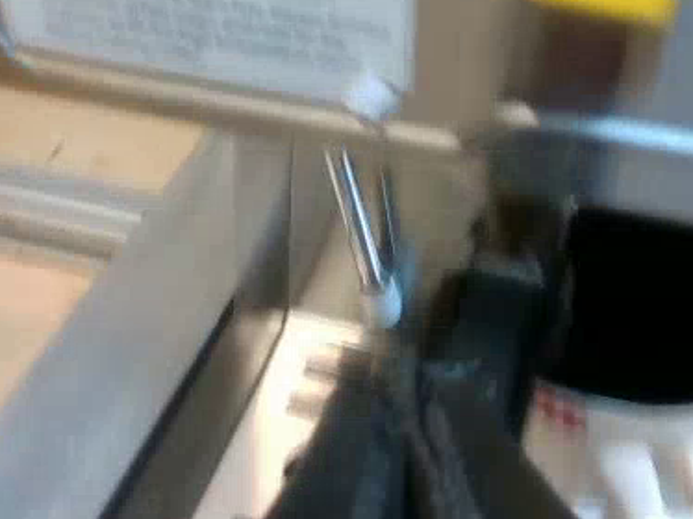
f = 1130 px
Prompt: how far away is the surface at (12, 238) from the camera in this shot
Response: 515 millimeters

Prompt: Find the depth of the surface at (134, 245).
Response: 431 millimeters

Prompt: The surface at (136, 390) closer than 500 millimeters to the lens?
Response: yes

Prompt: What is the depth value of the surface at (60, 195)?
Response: 538 millimeters

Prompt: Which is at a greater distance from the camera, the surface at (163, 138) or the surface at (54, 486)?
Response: the surface at (163, 138)

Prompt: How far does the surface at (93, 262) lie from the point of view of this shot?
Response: 503 millimeters

